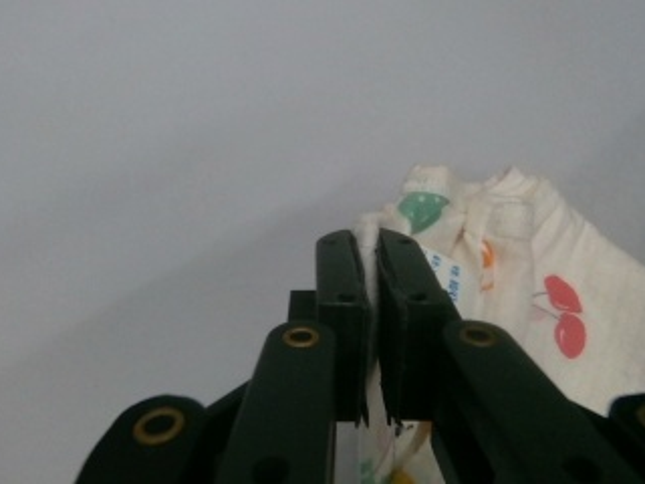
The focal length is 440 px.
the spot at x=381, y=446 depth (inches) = 3
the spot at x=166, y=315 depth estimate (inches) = 6
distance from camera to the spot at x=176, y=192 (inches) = 7
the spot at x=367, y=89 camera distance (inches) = 9
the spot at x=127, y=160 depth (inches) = 7
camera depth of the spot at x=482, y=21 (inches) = 11
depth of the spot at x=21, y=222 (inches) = 7
